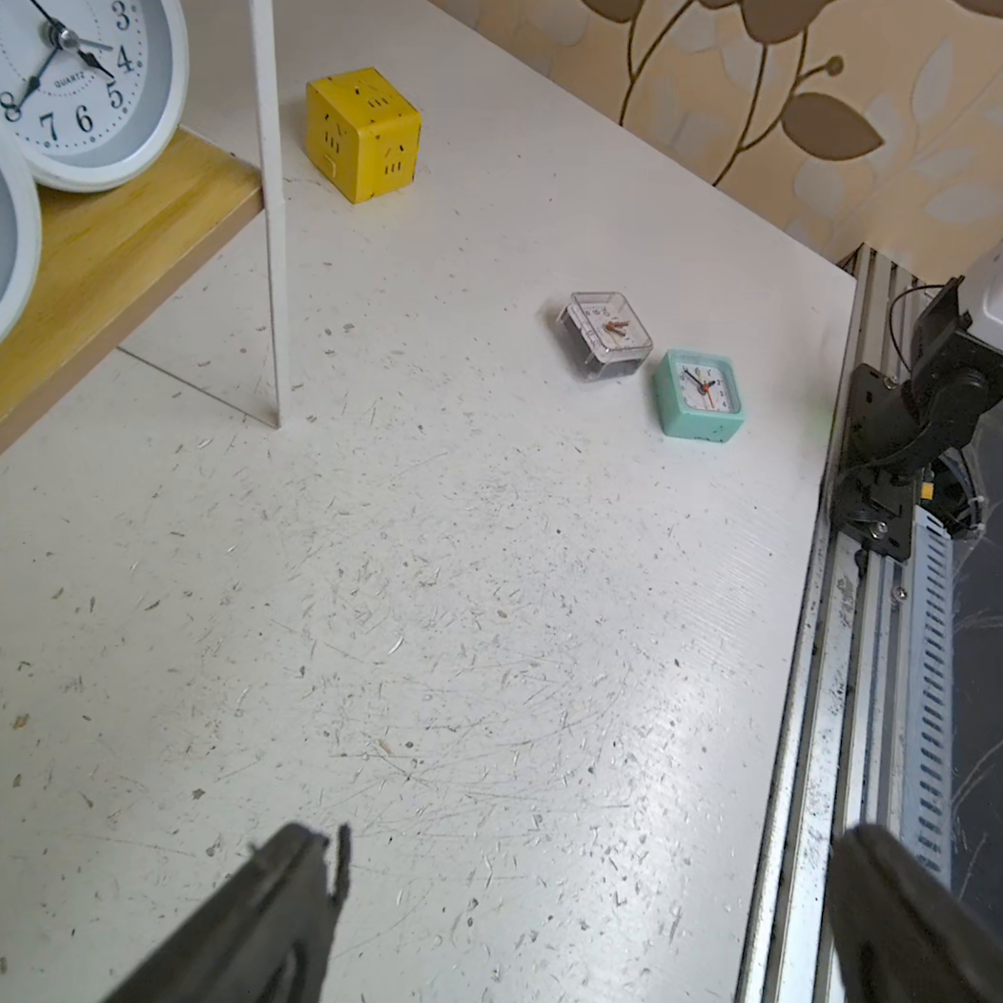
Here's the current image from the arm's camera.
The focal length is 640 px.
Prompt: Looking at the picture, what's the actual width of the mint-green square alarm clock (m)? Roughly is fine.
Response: 0.07

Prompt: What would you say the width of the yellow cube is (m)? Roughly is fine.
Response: 0.09

